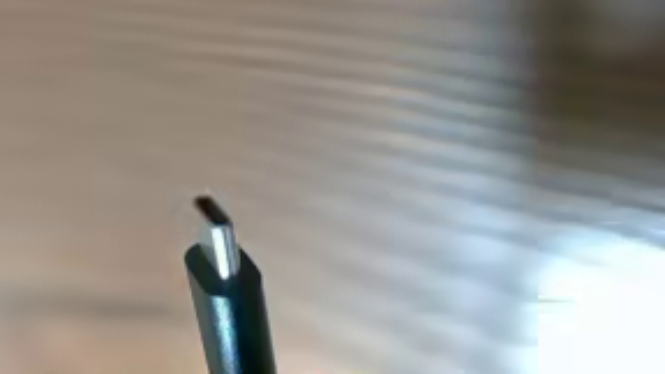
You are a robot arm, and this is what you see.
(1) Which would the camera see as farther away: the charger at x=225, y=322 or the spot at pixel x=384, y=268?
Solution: The spot at pixel x=384, y=268 is further away.
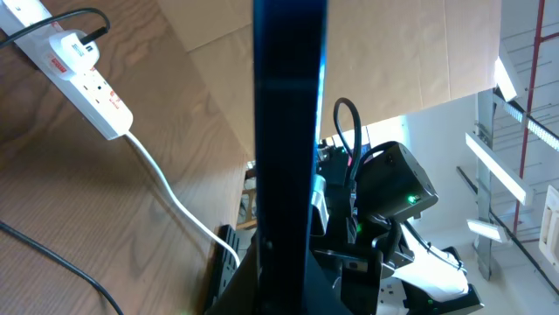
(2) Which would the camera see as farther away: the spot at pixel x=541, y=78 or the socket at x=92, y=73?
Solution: The spot at pixel x=541, y=78 is further away.
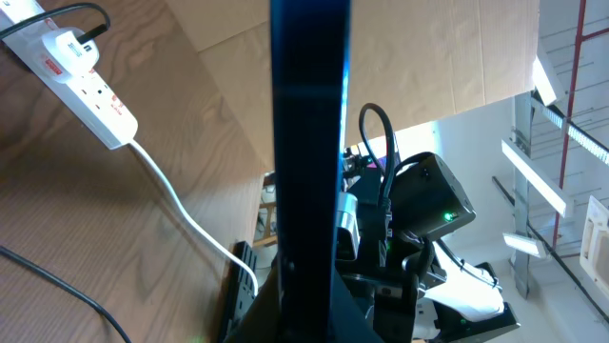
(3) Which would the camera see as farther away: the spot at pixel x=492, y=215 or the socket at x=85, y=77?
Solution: The spot at pixel x=492, y=215 is further away.
